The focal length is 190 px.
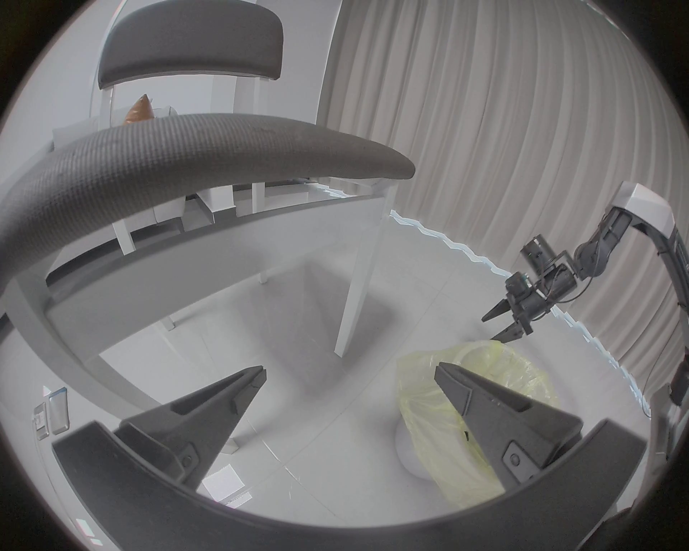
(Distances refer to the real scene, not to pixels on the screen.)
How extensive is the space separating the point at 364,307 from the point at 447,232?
108.5 cm

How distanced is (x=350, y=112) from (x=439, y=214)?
124.3 cm

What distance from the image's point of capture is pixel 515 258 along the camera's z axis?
998 millimetres

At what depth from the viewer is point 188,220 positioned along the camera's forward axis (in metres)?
0.899

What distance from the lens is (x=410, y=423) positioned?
19.8 centimetres

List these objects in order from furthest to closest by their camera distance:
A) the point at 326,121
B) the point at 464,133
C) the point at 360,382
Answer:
the point at 326,121
the point at 464,133
the point at 360,382

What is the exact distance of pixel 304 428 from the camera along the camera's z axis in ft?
1.012

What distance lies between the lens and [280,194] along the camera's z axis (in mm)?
1532

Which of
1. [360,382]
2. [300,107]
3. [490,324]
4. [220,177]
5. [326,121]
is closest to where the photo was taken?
[220,177]

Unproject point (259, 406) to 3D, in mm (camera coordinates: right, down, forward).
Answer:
(-182, 276, 325)

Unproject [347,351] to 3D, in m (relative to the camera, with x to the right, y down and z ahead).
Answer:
(0.007, 0.201, 0.477)

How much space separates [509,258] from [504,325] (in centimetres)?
64.3

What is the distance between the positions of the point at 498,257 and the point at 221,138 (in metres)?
1.507

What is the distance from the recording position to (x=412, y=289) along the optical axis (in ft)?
2.440

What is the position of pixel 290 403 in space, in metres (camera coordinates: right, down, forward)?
(-0.119, 0.274, 0.345)

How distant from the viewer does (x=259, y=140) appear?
0.225 ft

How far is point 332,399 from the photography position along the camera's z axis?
1.208ft

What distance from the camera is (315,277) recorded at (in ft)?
2.292

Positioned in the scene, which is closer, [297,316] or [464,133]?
[297,316]

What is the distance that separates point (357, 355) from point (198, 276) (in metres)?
0.454

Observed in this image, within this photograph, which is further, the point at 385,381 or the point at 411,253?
the point at 411,253

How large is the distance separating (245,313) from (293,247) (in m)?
0.466

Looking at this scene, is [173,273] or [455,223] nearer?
[173,273]
